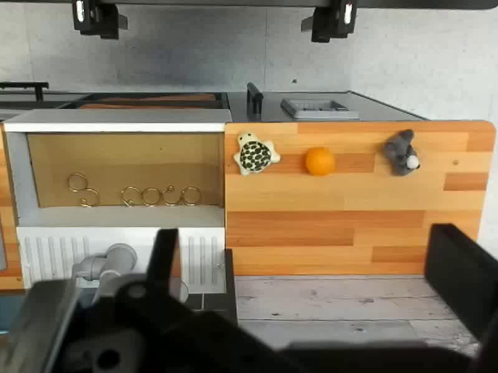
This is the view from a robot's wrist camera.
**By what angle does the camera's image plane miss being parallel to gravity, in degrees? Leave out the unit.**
72

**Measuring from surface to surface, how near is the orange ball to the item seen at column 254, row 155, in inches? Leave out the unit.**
1.5

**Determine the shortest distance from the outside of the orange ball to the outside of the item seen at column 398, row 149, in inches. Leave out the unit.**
2.9

